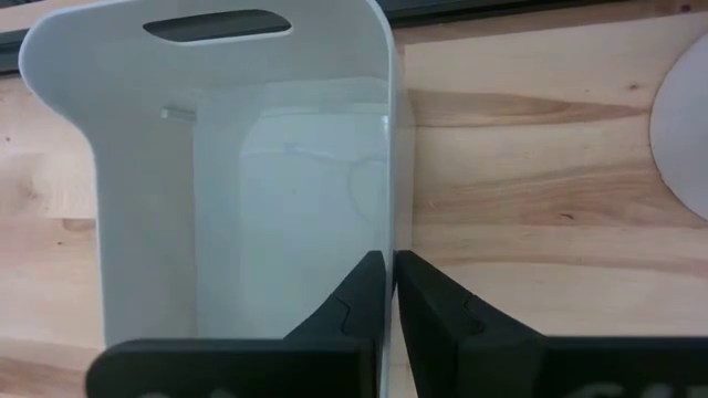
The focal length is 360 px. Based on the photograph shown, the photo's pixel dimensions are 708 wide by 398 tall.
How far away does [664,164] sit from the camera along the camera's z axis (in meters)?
0.149

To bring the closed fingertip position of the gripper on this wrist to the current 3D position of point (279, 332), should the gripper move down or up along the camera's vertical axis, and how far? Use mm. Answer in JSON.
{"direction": "down", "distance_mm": 55}

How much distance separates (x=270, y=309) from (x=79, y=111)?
0.131m

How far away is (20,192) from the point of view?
0.816ft

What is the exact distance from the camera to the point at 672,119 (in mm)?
145

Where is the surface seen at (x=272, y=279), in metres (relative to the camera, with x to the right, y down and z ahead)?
(-0.045, 0.043, 0.199)

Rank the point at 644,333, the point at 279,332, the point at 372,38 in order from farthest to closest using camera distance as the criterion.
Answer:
1. the point at 279,332
2. the point at 644,333
3. the point at 372,38

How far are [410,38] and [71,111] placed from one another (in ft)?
0.505

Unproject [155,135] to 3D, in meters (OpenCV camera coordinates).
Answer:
(-0.102, -0.034, 0.184)

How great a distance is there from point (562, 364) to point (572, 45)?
166 millimetres

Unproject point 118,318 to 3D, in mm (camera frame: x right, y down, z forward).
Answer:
(-112, 56, 170)

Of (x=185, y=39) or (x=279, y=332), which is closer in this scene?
(x=185, y=39)

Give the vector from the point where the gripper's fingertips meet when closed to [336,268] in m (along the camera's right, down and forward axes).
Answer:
(-0.020, 0.017, 0.080)

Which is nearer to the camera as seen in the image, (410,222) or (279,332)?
(410,222)

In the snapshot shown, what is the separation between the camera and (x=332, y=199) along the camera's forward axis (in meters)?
0.187

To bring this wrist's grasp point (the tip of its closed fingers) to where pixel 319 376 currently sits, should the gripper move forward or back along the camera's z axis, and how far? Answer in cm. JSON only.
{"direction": "back", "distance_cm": 7.3}

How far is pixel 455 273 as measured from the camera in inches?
6.96

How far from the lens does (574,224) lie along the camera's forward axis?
162mm

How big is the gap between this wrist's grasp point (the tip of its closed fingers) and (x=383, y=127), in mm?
87

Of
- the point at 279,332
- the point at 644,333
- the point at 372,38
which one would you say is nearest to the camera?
the point at 372,38

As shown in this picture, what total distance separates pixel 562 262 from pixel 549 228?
0.017 meters

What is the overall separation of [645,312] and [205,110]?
0.238m

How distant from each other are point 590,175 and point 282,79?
15.3cm

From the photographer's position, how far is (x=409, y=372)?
18.6 cm

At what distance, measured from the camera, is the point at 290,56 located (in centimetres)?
15.8

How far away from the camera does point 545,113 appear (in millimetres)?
161

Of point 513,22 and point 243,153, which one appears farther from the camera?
point 243,153
